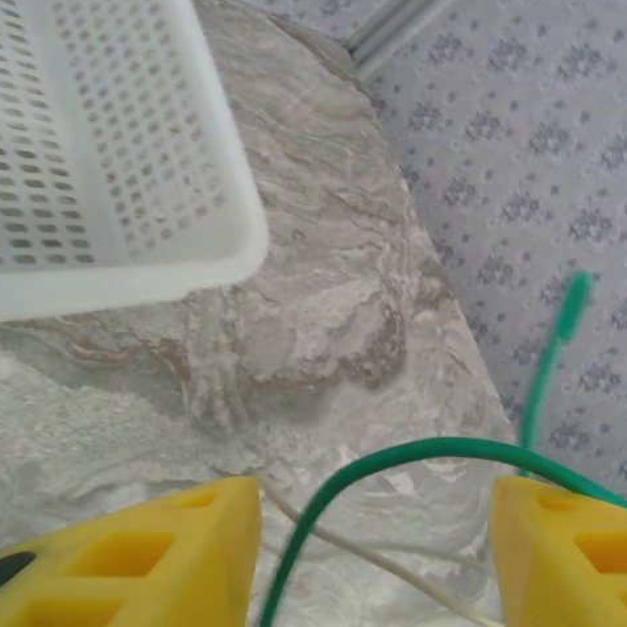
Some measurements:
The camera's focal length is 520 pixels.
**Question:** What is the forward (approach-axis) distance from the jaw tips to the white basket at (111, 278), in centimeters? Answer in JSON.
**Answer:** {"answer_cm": 12}

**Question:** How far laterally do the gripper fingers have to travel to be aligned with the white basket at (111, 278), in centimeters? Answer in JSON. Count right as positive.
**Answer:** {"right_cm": -10}

